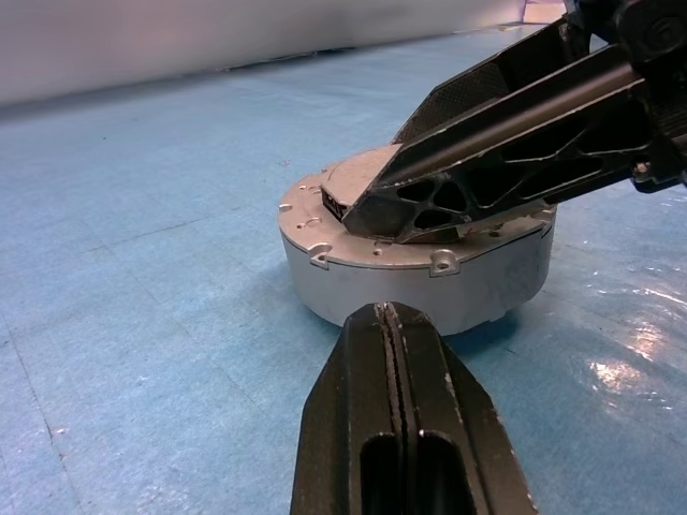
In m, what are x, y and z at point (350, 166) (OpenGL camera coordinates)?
(0.003, 0.035, -0.158)

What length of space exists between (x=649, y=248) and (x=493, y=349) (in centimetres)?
10.2

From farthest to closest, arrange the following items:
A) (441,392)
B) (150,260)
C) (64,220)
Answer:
1. (64,220)
2. (150,260)
3. (441,392)

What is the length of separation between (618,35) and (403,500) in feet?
0.32

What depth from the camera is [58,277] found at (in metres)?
0.18

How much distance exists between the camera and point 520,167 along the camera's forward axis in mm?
90

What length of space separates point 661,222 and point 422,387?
0.20m

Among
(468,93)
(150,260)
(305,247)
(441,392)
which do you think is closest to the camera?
(441,392)

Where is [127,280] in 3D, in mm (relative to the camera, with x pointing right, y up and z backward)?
(-92, -9, -179)

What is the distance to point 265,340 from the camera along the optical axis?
5.78 inches

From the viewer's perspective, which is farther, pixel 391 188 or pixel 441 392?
pixel 391 188

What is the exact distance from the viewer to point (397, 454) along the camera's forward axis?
6.0 centimetres

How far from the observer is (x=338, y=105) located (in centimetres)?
40.2

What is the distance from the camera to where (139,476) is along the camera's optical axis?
0.352 ft

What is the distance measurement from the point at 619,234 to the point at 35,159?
0.38 m

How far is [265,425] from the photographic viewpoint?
0.12 m

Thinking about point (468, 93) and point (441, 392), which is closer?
point (441, 392)

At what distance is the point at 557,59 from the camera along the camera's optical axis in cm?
13.5

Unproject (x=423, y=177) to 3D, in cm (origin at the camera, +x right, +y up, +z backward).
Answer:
(1.7, 1.8, -9.1)

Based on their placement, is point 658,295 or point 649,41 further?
point 658,295

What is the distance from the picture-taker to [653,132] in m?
0.09

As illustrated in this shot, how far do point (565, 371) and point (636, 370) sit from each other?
22mm

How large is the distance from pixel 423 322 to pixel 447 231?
3.9 centimetres
